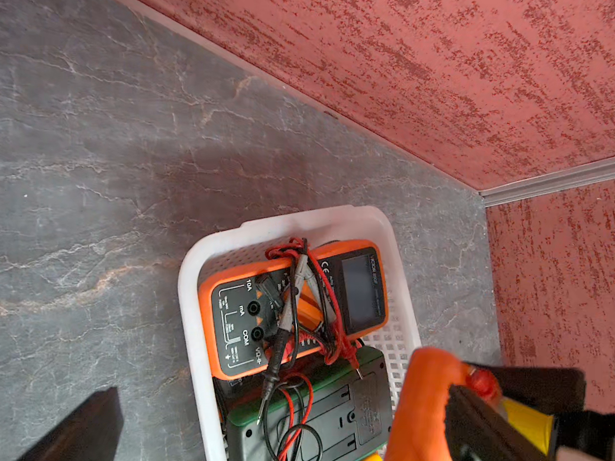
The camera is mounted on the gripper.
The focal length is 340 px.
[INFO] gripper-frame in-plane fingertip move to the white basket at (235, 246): Left: 3.6 cm, down: 5.6 cm
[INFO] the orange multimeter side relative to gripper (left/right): Left
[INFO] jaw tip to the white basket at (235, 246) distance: 18.1 cm
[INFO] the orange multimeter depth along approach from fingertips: 14.0 cm
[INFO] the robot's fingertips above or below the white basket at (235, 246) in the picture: Below
